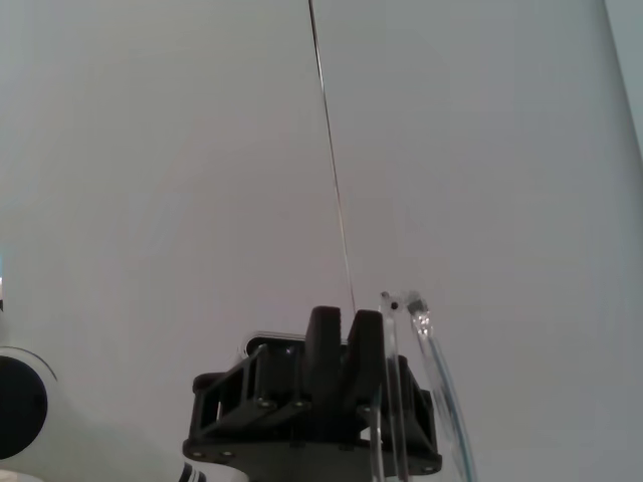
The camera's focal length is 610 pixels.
* **the spot at (353, 51) observed depth (cm):** 70.3
* **the spot at (517, 405) camera range (cm):** 69.5
* **the spot at (353, 51) to the spot at (259, 24) straight line (cm):** 11.1
* **direct distance the spot at (315, 167)–the spot at (115, 453) (cm):** 38.0
* **the spot at (71, 415) distance to camera (cm):** 65.6
